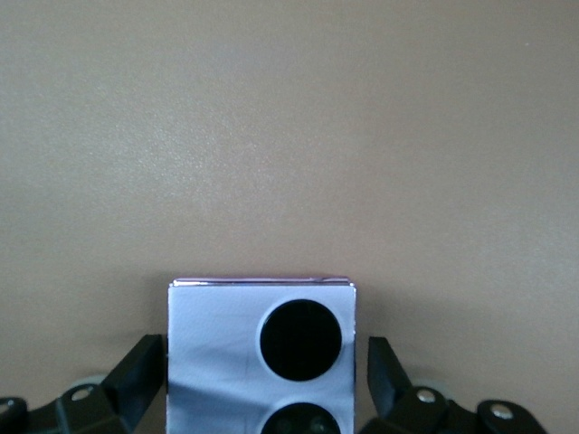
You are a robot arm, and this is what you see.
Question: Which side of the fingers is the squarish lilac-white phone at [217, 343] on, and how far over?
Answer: Left by 1.8 cm.

